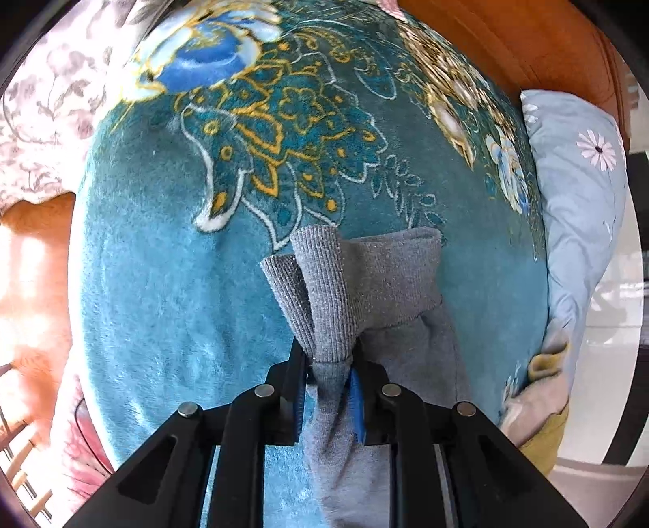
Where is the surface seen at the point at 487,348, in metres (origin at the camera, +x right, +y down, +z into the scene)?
(0.204, 0.086, 0.252)

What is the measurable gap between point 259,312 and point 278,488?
12.8cm

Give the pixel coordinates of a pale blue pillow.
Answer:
(584,211)

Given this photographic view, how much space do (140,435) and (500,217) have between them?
45.6cm

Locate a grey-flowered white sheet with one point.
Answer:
(45, 122)

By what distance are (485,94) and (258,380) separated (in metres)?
0.653

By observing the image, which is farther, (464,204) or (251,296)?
(464,204)

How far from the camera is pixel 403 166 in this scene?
0.192 metres

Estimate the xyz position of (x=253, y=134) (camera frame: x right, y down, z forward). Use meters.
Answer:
(-0.043, -0.089, 0.132)

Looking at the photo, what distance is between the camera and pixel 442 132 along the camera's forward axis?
0.237 metres

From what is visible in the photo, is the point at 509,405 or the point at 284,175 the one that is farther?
the point at 509,405

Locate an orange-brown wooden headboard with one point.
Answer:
[527,45]

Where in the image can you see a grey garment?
(390, 280)

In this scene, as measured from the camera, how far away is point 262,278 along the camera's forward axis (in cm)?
13.3

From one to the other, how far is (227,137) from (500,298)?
34.9 cm

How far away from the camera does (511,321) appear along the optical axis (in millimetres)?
295

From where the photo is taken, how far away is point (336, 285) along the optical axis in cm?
9.8

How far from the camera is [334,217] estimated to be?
0.155 metres

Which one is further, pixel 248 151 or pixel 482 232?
pixel 482 232

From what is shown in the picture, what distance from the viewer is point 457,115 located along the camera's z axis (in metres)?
0.268

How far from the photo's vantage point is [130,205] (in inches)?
3.95

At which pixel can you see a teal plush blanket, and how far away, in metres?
(170,284), 0.110 metres
